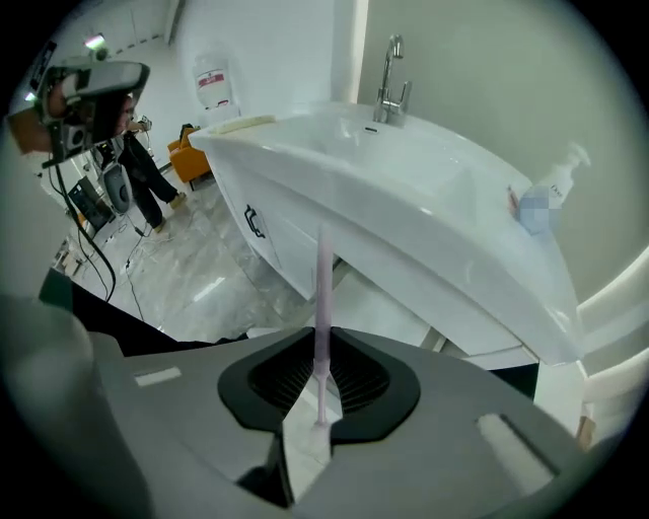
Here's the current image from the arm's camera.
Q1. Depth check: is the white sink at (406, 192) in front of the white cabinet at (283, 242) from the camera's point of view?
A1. yes

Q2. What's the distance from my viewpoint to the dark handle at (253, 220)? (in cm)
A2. Roughly 46.6 centimeters from the viewpoint.

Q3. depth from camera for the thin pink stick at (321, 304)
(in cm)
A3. The thin pink stick at (321, 304) sits about 11.3 centimeters away.

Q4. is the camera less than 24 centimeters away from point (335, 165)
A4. yes

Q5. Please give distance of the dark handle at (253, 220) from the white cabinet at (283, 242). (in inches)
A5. About 6.0 inches, straight-line.

